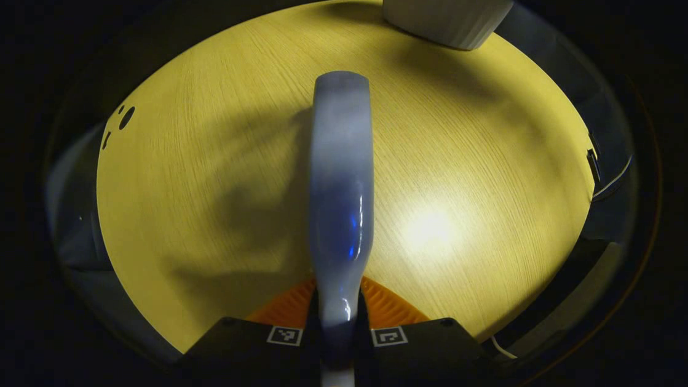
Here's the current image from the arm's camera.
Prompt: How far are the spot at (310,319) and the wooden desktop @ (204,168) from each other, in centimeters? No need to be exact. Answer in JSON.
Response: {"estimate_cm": 17}

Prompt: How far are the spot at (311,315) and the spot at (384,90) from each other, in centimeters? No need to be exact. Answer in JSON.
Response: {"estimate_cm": 20}

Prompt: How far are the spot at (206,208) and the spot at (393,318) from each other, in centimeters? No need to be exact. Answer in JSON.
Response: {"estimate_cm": 18}

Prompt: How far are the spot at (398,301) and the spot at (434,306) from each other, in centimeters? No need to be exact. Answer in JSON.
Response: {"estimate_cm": 10}

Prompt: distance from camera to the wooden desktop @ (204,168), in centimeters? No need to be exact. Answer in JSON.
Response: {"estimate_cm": 15}

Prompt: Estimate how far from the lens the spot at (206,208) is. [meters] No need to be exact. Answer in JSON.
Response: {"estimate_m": 0.15}

